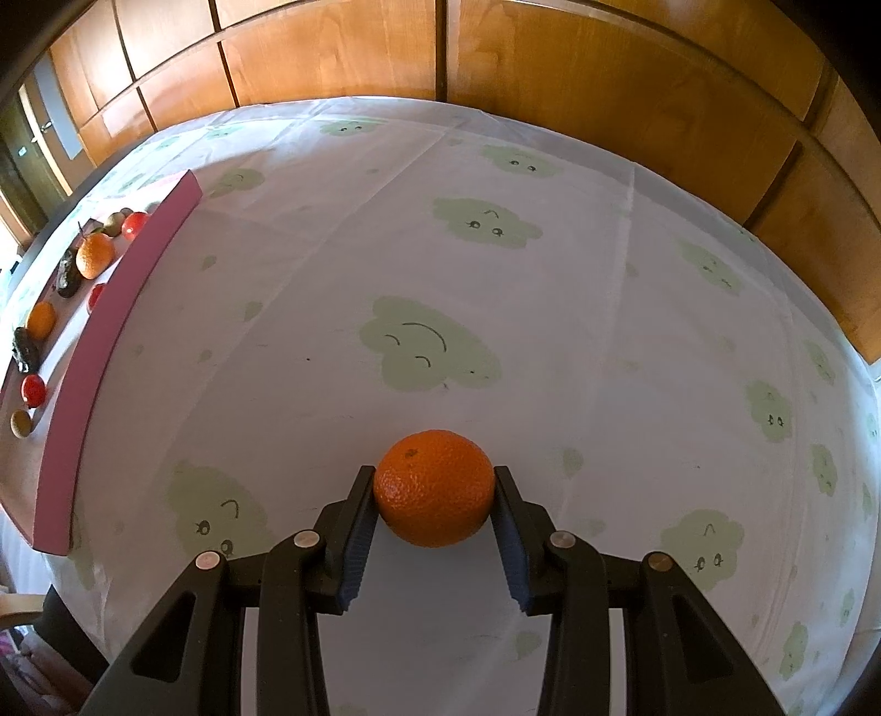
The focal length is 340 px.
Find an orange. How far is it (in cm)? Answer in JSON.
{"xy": [435, 481], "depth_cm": 10.0}
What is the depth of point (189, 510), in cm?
11.9
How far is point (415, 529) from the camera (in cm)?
9.9
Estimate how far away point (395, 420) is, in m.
0.142
